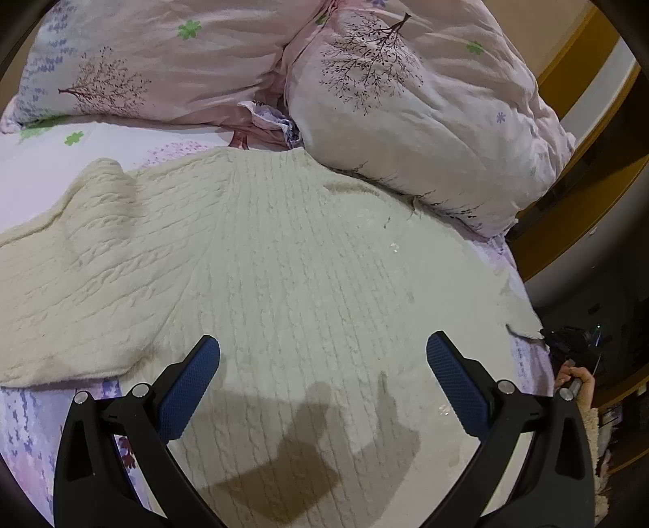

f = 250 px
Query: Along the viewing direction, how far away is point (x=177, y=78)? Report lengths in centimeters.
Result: 16.4 cm.
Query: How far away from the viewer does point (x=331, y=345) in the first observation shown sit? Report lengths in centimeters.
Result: 16.5 cm.
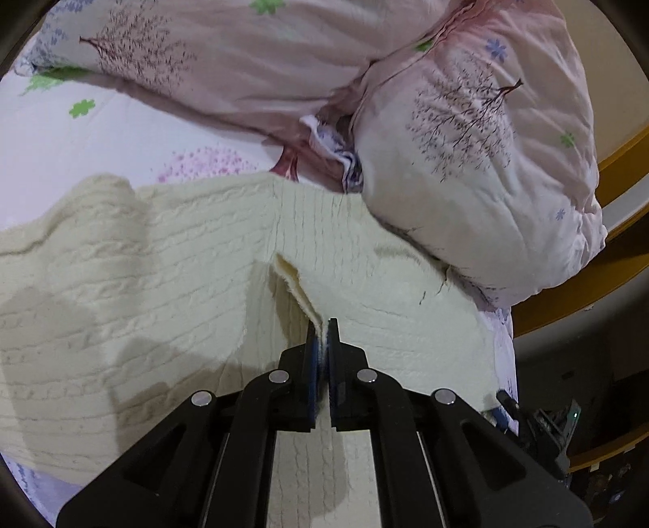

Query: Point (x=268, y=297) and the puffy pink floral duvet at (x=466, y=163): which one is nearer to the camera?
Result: Point (x=268, y=297).
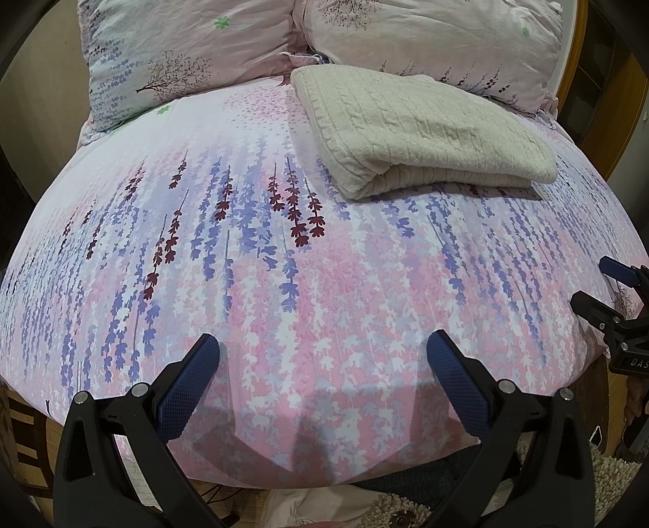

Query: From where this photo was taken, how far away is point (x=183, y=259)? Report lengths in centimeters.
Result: 13.5 cm.
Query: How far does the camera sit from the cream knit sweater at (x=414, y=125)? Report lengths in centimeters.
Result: 14.0 cm.
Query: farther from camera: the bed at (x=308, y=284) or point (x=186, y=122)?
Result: Point (x=186, y=122).
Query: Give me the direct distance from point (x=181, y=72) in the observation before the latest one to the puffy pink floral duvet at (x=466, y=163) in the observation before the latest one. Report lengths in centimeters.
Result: 25.4 cm.
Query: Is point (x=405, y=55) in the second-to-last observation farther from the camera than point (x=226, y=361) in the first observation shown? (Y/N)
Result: Y.
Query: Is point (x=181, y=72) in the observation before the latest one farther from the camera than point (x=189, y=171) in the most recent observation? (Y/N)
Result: N.
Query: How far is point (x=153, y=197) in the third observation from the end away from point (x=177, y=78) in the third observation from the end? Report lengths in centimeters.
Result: 13.1 cm.
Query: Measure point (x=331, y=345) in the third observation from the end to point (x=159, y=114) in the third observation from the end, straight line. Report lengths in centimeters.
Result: 28.6 cm.
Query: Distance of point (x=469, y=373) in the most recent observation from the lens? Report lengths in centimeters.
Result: 7.0 cm.
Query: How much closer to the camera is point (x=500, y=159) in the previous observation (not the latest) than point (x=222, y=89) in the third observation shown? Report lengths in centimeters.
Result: 11.6 cm.
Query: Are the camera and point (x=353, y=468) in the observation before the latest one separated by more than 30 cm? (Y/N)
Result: N.
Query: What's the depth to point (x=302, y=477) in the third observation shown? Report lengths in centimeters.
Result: 7.7 cm.
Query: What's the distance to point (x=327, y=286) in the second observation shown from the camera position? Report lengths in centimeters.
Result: 18.3 cm.
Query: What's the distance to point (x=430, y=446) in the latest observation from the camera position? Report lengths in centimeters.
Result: 8.2 cm.
